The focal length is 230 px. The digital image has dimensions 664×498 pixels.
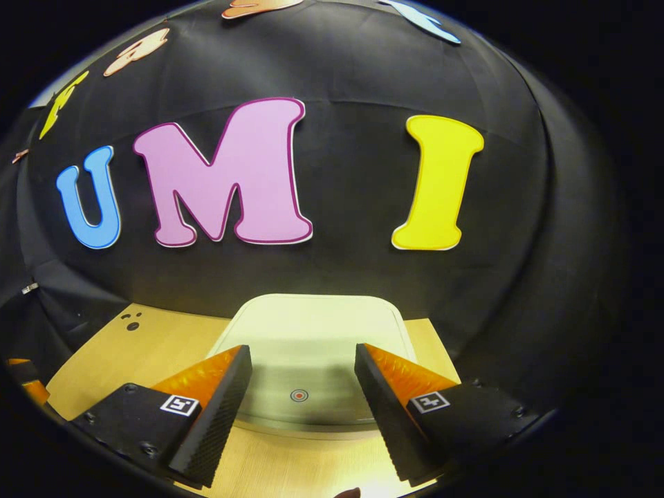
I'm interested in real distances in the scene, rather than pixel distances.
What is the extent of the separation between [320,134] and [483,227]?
40.5 centimetres

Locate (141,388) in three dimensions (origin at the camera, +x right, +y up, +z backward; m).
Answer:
(-0.079, -0.069, -0.050)

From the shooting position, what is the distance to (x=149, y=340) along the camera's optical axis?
1.490 feet

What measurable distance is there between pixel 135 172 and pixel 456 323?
0.985 meters

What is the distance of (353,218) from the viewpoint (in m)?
0.406

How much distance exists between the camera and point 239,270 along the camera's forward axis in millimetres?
465

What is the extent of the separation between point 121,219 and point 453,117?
753mm

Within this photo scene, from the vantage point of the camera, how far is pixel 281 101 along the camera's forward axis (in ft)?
0.923

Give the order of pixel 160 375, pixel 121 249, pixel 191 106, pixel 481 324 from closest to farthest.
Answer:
pixel 191 106 → pixel 160 375 → pixel 121 249 → pixel 481 324

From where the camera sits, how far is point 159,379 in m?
0.328

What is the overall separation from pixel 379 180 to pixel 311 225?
0.153 meters

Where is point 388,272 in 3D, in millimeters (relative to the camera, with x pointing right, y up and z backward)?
(128, -59, -491)

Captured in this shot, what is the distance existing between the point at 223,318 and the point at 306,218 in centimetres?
46.9

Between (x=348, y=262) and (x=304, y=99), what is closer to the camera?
(x=304, y=99)

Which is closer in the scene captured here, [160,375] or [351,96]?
[351,96]

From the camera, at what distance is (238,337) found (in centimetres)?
20.6

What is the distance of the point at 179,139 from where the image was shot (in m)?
0.289

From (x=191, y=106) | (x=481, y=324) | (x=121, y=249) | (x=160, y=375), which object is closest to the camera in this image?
(x=191, y=106)

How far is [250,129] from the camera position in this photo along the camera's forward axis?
0.302 metres

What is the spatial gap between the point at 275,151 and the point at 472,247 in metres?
0.474

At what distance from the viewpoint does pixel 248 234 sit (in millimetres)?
406

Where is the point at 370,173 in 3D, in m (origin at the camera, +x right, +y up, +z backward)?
(0.068, 0.145, -0.359)
